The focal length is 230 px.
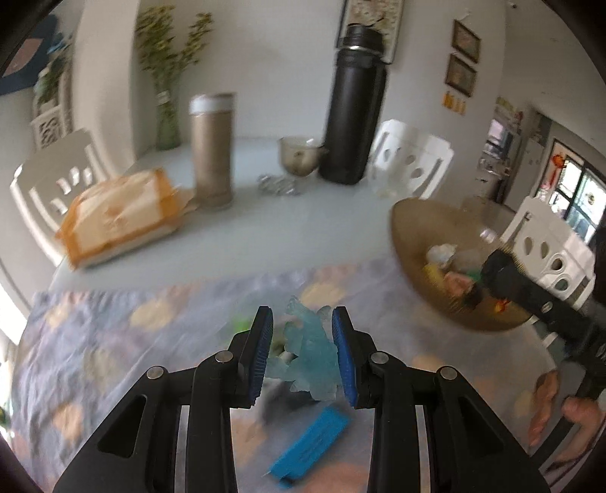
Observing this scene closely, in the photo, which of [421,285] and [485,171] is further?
[485,171]

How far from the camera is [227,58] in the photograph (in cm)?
57.5

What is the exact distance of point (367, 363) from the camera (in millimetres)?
78

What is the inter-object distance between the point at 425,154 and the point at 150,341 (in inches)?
32.59

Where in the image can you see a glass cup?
(299,155)

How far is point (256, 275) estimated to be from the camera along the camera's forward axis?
0.279 metres

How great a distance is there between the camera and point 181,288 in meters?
0.242

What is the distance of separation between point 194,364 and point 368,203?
44.4 centimetres

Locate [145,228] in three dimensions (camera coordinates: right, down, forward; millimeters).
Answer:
(-217, -35, 273)

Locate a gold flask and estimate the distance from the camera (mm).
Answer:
[212,151], 320 mm

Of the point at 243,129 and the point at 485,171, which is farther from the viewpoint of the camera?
the point at 485,171

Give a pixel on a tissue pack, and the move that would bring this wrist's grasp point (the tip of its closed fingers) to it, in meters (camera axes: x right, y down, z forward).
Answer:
[121, 216], offset (-0.243, -0.084, 0.114)

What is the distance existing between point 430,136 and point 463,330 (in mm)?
641

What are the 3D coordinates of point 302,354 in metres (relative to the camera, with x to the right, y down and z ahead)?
(0.001, 0.055, 0.119)

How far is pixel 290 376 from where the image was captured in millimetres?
113

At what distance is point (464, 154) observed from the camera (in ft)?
3.697

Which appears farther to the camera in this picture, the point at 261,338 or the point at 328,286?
the point at 328,286

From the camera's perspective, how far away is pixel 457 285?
0.278 meters

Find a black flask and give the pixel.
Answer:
(354, 109)

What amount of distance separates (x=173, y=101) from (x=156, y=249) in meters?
0.632

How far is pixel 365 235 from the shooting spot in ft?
1.258

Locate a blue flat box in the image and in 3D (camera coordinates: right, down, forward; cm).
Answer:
[311, 446], at (0.8, 14.7, 13.3)
